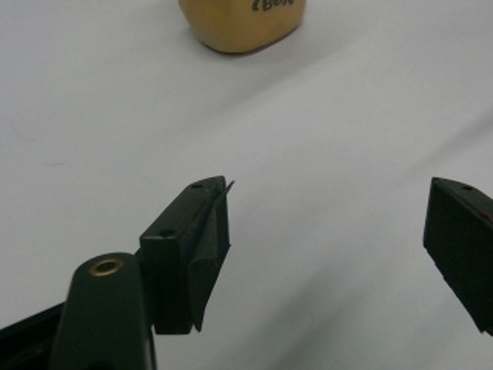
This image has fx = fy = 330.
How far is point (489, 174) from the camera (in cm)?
17.1
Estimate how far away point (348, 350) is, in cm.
12.5
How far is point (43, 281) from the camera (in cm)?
13.7
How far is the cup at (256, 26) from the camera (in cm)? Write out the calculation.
Physical size ≈ 7.0 cm
Endpoints: (191, 26), (298, 26)
Size in the image = 298 - 191 = 107 px
Depth = focal length · physical size / size in the image = 330 · 7.0 / 107 = 21.6 cm
